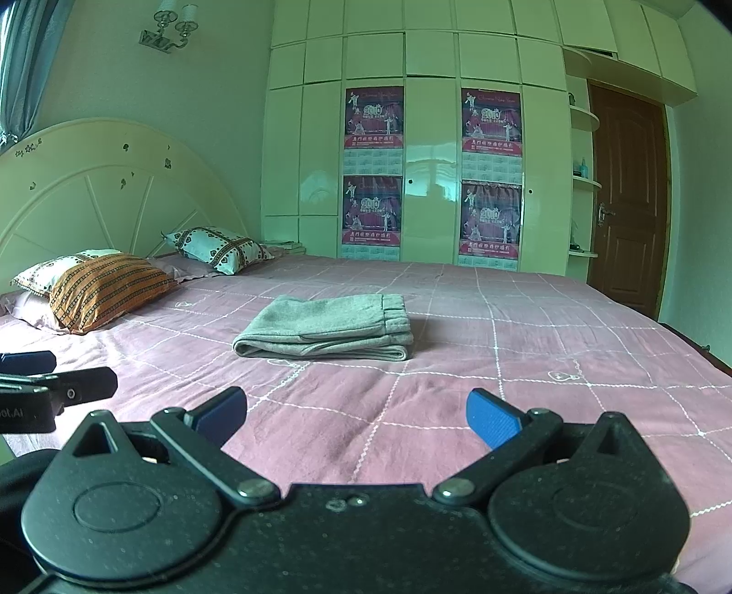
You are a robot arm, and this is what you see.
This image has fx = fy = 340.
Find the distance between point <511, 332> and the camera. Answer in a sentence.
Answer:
Along the camera's viewing axis, point <511, 332> is 0.65 m out.
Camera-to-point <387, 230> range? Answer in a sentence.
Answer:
From where the picture was taken, point <387, 230> is about 2.04 m away.
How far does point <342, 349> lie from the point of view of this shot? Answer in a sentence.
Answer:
The camera sees point <342, 349> at a depth of 0.53 m.
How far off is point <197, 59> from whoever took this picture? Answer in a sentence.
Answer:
The photo places point <197, 59> at a depth of 1.27 m.
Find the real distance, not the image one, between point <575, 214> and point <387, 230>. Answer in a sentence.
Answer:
The Euclidean distance from point <575, 214> to point <387, 230> measures 1.37 m.
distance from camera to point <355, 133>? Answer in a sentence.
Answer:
From the viewpoint of this photo, point <355, 133> is 1.91 m away.
